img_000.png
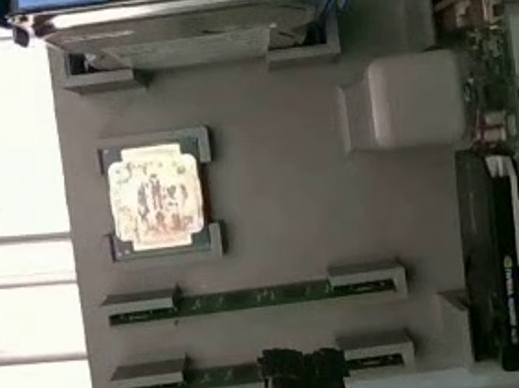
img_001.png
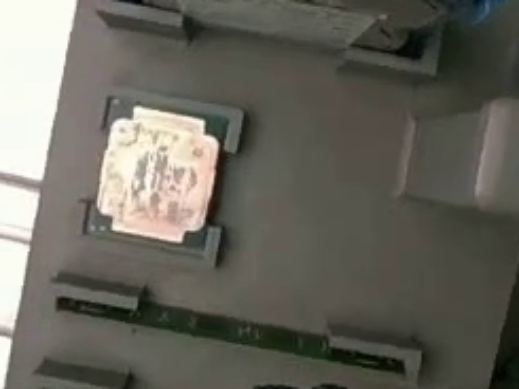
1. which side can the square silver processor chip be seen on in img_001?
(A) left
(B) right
A
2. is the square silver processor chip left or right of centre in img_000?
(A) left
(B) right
A
